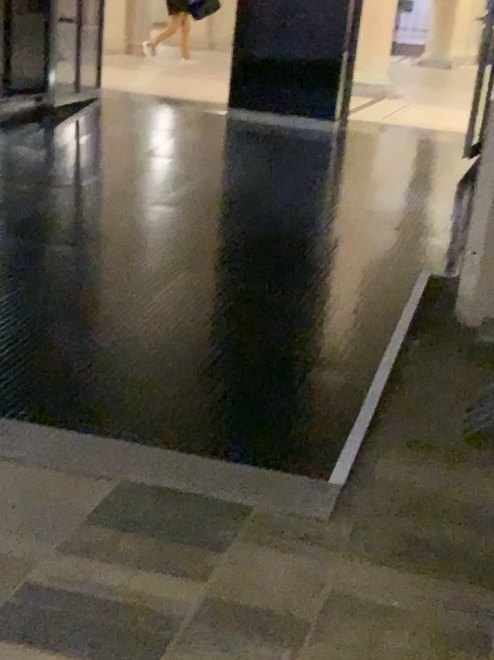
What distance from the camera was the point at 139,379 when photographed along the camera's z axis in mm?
4273

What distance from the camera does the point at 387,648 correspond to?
8.80 feet

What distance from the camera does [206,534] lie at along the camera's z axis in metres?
3.17

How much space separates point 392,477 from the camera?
3685mm

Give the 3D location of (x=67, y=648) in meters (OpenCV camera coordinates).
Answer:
(-0.42, 0.75, 2.54)

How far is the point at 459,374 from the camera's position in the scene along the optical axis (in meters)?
4.73

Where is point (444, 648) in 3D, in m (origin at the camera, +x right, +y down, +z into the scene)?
(0.49, 0.80, 2.71)

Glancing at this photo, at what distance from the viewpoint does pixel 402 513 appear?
3435 millimetres

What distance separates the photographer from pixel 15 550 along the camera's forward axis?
297 centimetres

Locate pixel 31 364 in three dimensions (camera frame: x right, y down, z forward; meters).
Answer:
(-0.85, 0.13, 4.30)

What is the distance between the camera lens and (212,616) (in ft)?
9.01

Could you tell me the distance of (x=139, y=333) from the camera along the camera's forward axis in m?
4.68
